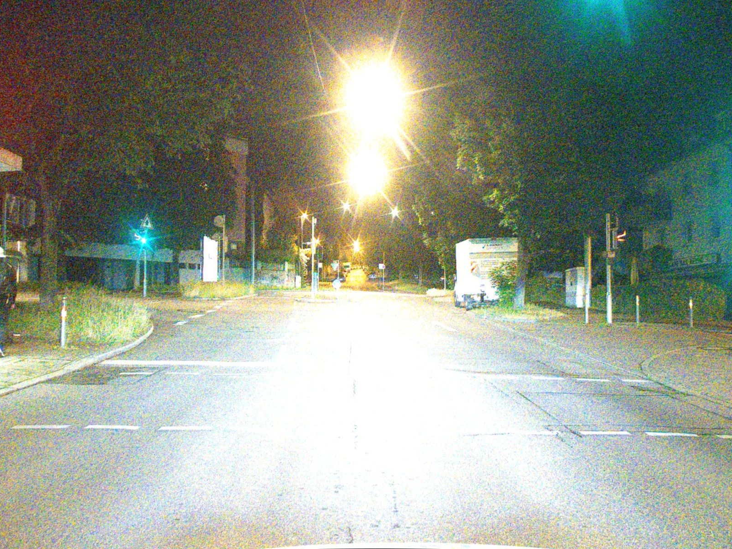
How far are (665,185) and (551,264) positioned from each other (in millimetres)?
17840

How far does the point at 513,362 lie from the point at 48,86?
1064 cm

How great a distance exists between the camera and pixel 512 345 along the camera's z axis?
17.0 metres

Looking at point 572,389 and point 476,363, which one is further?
point 476,363

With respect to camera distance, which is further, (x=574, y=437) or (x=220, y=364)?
(x=220, y=364)

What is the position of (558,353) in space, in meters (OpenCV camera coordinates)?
(3.94, 1.55, 15.09)

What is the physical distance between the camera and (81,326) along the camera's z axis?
15.2 metres

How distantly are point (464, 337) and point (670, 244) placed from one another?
99.0ft

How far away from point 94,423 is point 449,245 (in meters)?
38.7

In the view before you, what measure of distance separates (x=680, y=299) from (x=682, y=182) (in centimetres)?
1775

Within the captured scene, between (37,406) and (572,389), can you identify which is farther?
(572,389)

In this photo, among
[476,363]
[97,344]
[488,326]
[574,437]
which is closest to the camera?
[574,437]

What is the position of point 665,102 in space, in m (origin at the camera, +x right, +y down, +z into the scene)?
(11.15, -6.12, 27.34)

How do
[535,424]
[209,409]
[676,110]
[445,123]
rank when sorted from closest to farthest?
[535,424] → [209,409] → [676,110] → [445,123]

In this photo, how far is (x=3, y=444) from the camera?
262 inches

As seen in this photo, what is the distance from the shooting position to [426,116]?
43.2 m

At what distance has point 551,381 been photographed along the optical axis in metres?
10.9

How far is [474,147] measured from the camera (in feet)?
99.3

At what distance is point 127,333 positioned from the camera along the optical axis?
15.0 metres

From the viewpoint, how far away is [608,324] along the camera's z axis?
22.6 m

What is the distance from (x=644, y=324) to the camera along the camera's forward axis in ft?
73.7

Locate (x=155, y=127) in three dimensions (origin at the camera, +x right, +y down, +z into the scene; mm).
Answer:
(-6008, -4002, 21179)

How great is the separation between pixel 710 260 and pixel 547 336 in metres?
23.6
